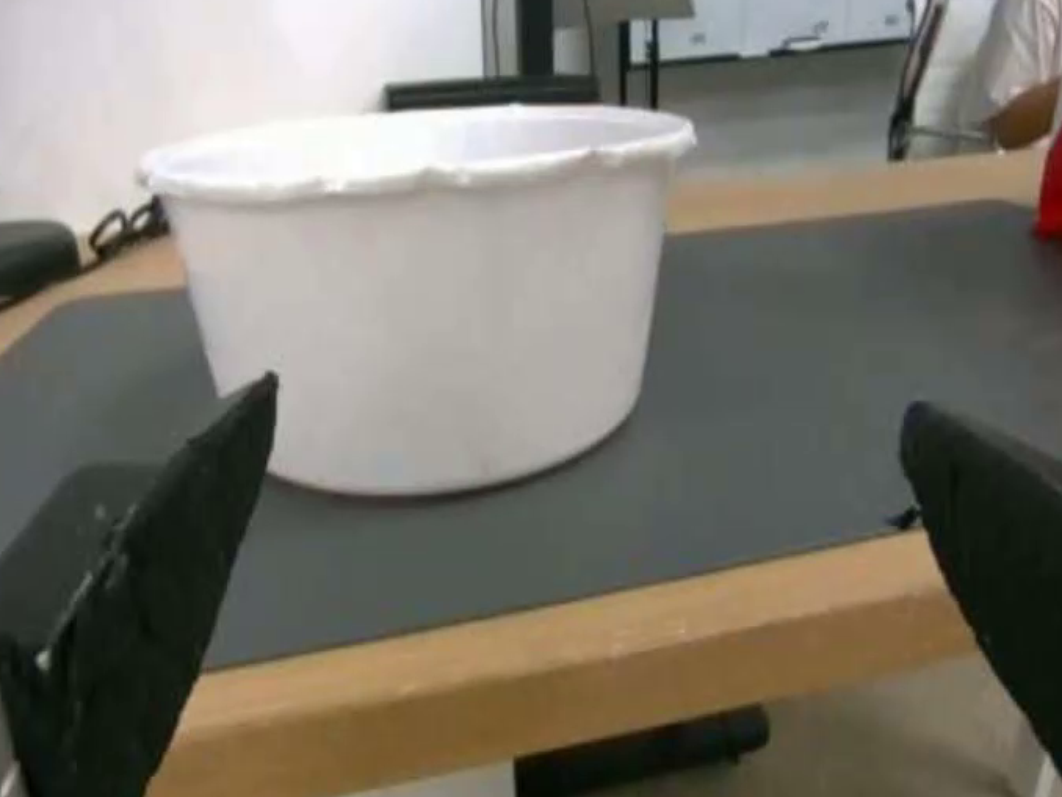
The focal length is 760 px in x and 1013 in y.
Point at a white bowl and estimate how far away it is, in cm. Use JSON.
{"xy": [442, 274], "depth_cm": 25.3}
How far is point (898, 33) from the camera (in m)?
2.952
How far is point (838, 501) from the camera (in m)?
0.278
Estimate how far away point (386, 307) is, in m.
0.256
